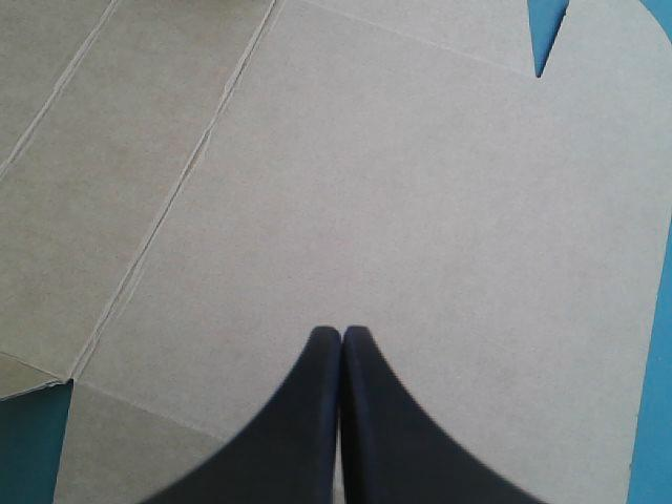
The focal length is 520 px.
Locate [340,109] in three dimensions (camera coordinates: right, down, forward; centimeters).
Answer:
(0.4, -7.5, 32.8)

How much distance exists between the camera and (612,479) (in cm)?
26.4

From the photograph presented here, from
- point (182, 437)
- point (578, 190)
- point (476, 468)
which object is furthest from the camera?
point (578, 190)

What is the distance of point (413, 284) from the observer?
0.29m

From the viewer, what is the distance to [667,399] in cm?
28.0

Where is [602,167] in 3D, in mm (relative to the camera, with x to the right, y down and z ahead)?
(166, -37, 325)

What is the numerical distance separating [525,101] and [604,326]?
147mm

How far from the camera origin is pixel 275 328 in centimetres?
27.8

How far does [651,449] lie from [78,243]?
324mm

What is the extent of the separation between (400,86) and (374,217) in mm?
94

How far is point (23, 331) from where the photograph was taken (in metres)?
0.27

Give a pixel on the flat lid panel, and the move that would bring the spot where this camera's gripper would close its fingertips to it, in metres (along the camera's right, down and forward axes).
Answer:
(420,209), offset (0.049, -0.043, 0.185)

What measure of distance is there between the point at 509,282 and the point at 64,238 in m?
0.25

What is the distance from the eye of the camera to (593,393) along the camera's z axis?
0.28 meters

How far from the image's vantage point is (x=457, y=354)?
0.916ft

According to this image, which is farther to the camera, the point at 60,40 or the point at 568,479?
the point at 60,40

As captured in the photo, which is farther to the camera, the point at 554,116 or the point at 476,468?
the point at 554,116

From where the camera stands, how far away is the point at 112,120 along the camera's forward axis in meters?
0.32
